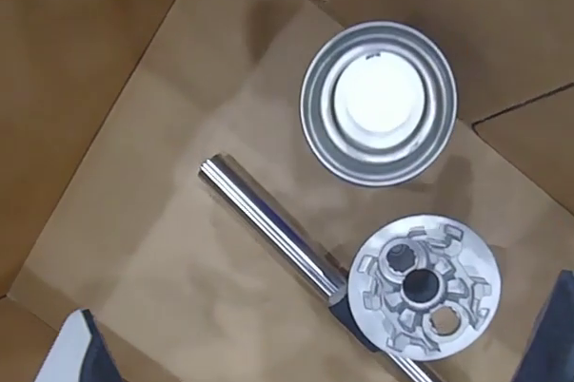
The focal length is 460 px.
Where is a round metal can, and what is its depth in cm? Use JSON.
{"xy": [380, 97], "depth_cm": 11.8}
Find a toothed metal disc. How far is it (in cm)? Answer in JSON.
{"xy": [422, 278], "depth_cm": 18.3}
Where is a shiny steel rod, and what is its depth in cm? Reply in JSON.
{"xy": [223, 174], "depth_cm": 21.9}
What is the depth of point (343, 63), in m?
0.120
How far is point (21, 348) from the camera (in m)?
0.225
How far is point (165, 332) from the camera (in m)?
0.249
